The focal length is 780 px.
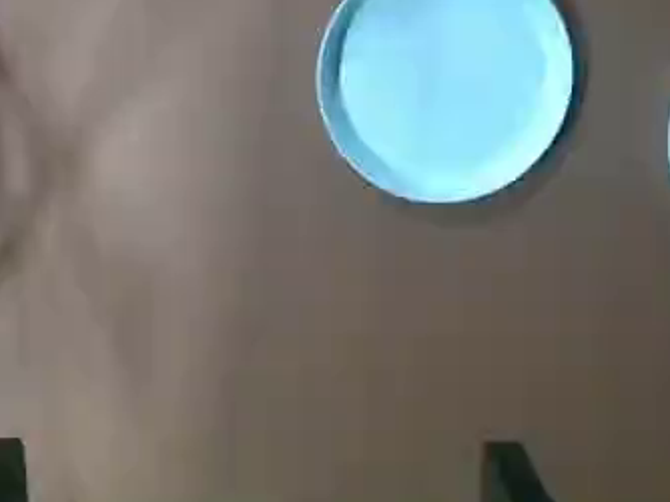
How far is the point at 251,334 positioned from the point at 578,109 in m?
0.31

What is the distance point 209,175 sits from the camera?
23.61 inches

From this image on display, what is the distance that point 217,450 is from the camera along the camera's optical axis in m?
0.68

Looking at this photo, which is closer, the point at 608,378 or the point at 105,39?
the point at 105,39

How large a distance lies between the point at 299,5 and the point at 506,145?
18.9 centimetres

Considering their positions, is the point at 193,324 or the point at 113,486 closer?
the point at 193,324

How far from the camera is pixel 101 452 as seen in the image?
67.5 cm

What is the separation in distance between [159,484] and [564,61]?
48.2 cm

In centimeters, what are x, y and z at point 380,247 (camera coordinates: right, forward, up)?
(3.5, 61.9, 0.4)

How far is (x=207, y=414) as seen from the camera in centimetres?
66.5

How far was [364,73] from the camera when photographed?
0.57 meters

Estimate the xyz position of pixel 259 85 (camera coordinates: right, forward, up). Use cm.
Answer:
(-5.7, 57.8, 12.6)

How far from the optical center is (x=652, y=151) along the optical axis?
1.956 feet

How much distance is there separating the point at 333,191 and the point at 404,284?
0.09m

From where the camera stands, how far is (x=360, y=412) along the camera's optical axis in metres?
0.67

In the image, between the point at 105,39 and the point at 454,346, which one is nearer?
the point at 105,39

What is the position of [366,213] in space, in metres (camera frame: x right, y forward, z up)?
(0.024, 0.611, 0.030)

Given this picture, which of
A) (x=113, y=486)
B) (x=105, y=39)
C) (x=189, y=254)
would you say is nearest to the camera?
(x=105, y=39)

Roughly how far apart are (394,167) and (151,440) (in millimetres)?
311

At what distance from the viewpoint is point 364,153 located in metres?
0.59

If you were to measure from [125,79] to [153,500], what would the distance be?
365mm

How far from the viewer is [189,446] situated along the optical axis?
26.55 inches

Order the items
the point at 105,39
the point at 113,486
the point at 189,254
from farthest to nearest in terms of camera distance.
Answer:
1. the point at 113,486
2. the point at 189,254
3. the point at 105,39
